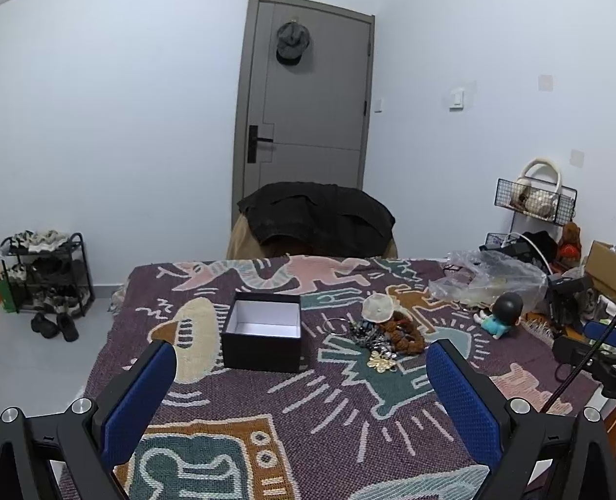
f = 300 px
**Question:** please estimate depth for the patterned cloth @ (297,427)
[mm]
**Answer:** Depth: 294 mm.

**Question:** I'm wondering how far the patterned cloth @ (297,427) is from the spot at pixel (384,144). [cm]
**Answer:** Close to 177.2 cm.

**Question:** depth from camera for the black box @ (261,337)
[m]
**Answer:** I'd estimate 0.360 m.

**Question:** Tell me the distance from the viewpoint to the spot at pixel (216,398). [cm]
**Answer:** Approximately 32.1 cm.

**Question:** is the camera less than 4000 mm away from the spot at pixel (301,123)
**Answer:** yes

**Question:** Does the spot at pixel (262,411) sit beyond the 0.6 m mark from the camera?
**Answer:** no

